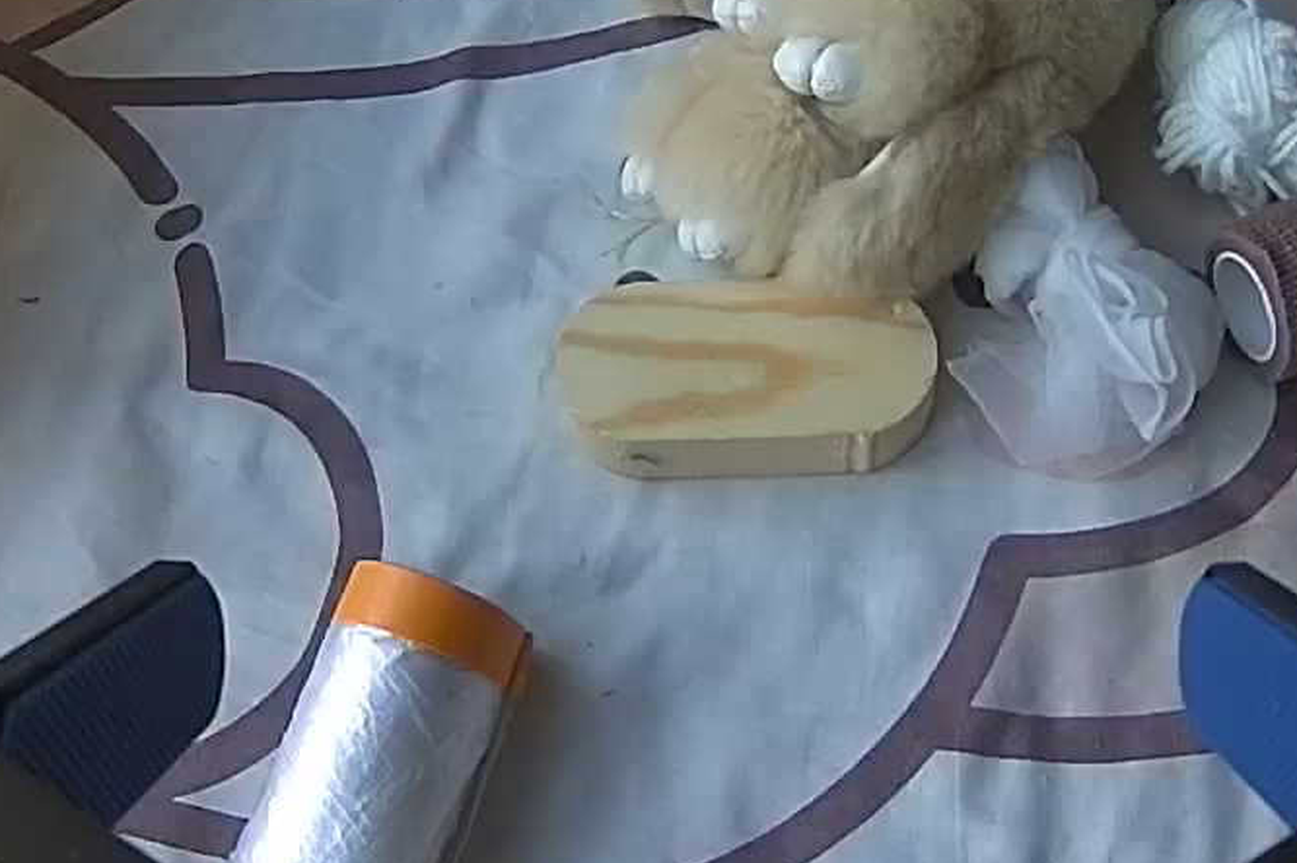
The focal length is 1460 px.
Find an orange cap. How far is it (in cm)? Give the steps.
Pixel: (385, 597)
Edges: (345, 584), (528, 656)
Size in the image = √((528 - 345)² + (656 - 584)²) = 197 px
Actual size ≈ 4.4 cm
Depth = focal length × actual size / size in the image = 1460 × 4.4 / 197 = 32.6 cm
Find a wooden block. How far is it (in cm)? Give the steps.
Pixel: (763, 378)
Edges: (557, 382), (936, 376)
Size in the image = √((936 - 557)² + (382 - 376)²) = 379 px
Actual size ≈ 9.2 cm
Depth = focal length × actual size / size in the image = 1460 × 9.2 / 379 = 35.4 cm
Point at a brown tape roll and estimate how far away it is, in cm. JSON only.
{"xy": [1282, 273], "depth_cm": 33.6}
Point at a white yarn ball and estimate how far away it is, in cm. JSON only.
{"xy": [1261, 123], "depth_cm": 36.3}
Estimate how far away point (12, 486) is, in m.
0.37
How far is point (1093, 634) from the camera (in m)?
0.33
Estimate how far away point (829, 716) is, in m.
0.33
